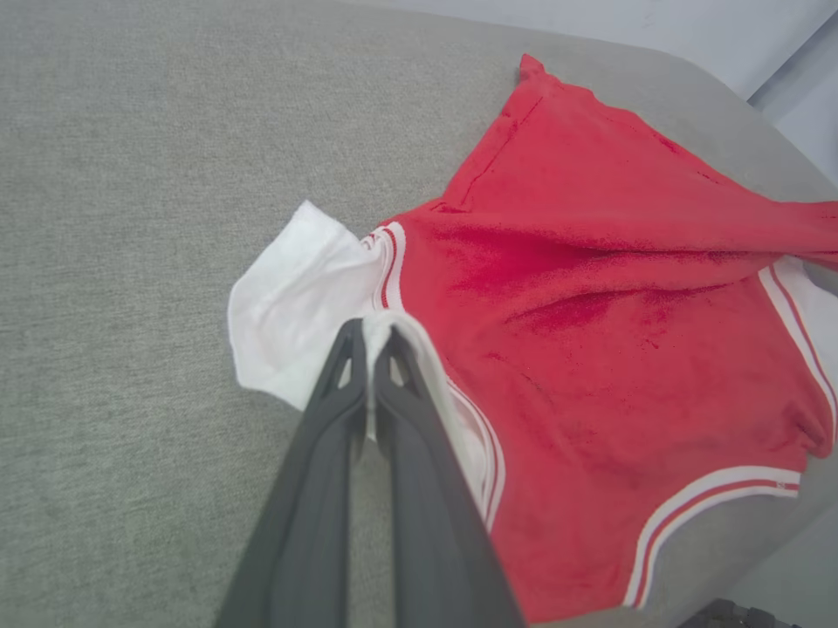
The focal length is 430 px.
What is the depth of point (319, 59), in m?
0.31
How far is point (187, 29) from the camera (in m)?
0.29
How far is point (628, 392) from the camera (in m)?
0.23
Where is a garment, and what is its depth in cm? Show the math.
Position in the image: (659, 367)
Edge pixels: (443, 194), (798, 486)
Size in the image = sqrt((798 - 443)^2 + (486 - 194)^2) = 460 px
Real size: about 26.5 cm
Depth = focal length * real size / size in the image = 430 * 26.5 / 460 = 24.8 cm
